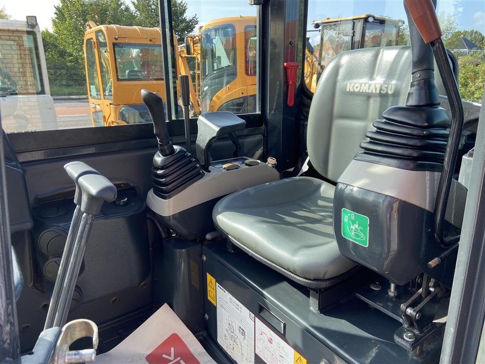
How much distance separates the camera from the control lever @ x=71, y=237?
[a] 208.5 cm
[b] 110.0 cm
[b] 110.0 cm
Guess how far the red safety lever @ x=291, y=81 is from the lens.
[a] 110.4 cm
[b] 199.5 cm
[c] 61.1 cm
[b] 199.5 cm
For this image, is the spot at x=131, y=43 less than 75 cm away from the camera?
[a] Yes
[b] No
[b] No
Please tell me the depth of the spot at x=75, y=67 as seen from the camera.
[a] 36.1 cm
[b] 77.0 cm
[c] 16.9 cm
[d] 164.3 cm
[d] 164.3 cm
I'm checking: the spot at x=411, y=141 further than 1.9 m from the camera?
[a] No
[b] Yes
[a] No
